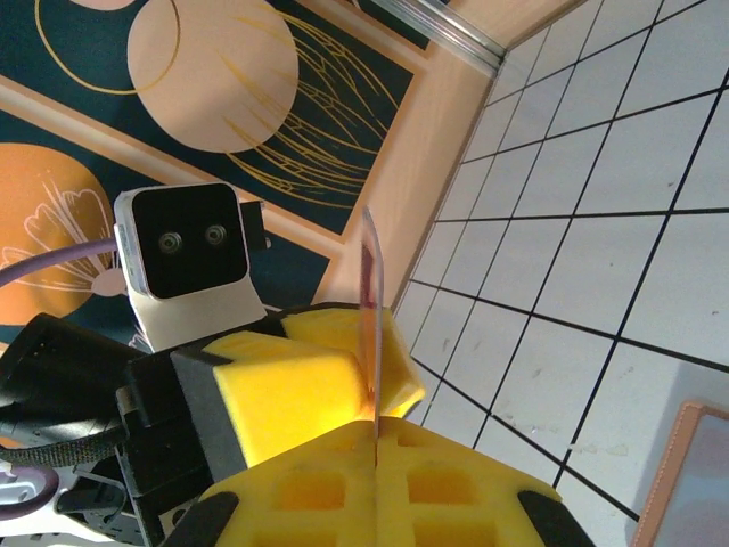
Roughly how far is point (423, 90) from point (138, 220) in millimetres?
711

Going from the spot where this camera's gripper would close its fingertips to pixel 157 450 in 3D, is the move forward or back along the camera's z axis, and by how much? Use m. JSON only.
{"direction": "forward", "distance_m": 0.057}

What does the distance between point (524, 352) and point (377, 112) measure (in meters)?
0.51

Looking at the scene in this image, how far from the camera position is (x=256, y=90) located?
0.71 meters

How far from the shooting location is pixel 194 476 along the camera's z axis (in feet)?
0.51

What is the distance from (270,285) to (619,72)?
549 millimetres

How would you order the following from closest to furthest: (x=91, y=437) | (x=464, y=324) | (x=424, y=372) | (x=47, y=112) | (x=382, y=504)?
(x=382, y=504) → (x=91, y=437) → (x=464, y=324) → (x=424, y=372) → (x=47, y=112)

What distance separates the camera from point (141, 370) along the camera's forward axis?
15.2 cm

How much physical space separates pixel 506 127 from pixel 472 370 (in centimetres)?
35.1

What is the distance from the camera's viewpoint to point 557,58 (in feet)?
1.85

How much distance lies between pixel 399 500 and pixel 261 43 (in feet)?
2.54

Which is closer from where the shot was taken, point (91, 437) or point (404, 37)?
point (91, 437)

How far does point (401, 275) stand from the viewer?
79.9 centimetres

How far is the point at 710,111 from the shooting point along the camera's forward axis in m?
0.33

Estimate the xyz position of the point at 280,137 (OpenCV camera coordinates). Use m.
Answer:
(-0.134, -0.227, 0.723)

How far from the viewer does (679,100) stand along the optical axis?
360mm

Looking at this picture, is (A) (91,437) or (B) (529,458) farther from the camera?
(B) (529,458)

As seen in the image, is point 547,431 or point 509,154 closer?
point 547,431

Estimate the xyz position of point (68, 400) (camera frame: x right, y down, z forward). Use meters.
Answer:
(-0.133, 0.055, 0.200)

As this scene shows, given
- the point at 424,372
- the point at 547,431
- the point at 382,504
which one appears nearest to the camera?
the point at 382,504

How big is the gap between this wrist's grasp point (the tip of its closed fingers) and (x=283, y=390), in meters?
0.03

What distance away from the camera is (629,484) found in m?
0.28

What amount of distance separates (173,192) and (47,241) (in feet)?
2.01

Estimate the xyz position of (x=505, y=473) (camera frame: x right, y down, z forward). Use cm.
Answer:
(2.1, 2.9, 6.7)

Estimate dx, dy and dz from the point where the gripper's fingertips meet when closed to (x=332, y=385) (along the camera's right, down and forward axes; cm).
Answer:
(-1.0, -0.8, 1.6)

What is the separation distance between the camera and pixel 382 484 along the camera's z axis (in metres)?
0.06

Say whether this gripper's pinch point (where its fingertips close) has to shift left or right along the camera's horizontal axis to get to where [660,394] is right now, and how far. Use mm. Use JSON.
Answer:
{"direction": "right", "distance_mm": 184}
